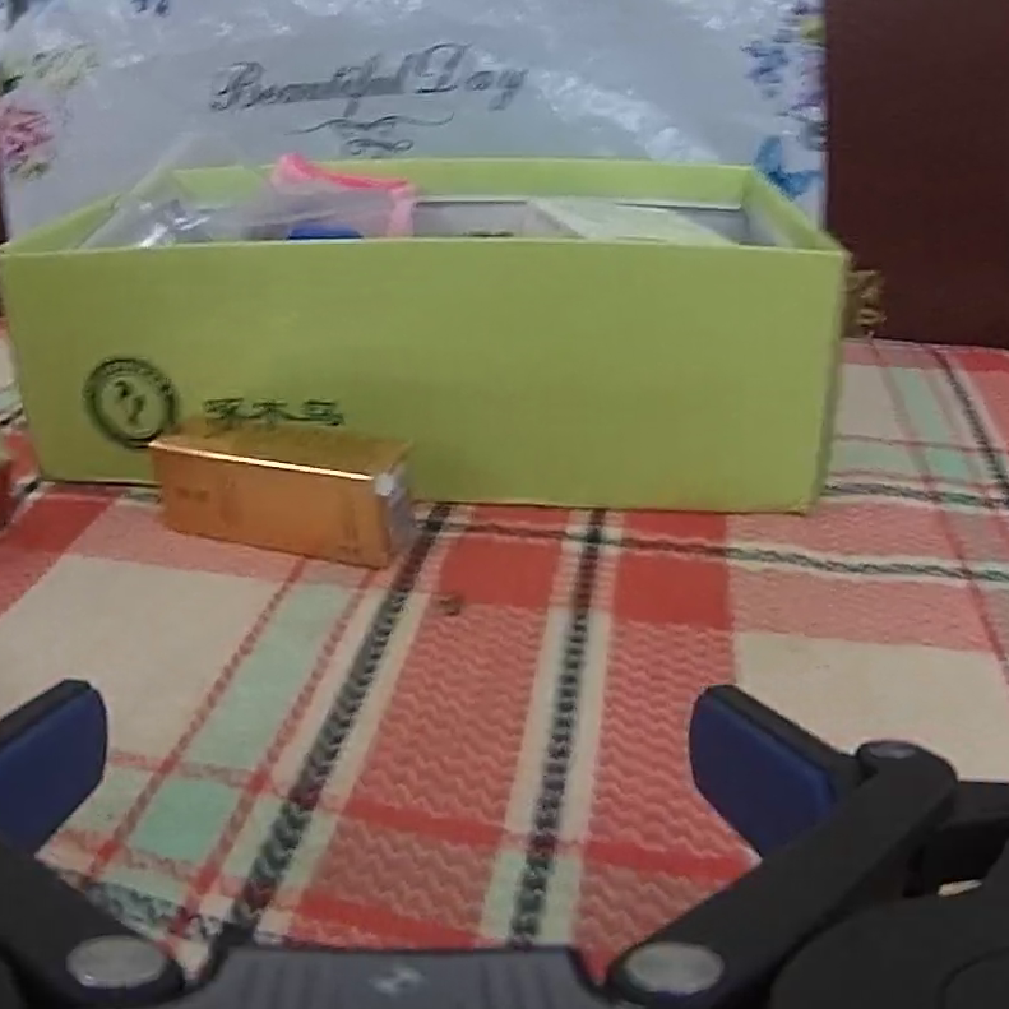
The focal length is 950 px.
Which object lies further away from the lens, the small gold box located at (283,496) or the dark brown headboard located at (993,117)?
the dark brown headboard
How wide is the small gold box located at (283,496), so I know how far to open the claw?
3.8 centimetres
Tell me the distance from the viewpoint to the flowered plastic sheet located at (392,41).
45.4 centimetres
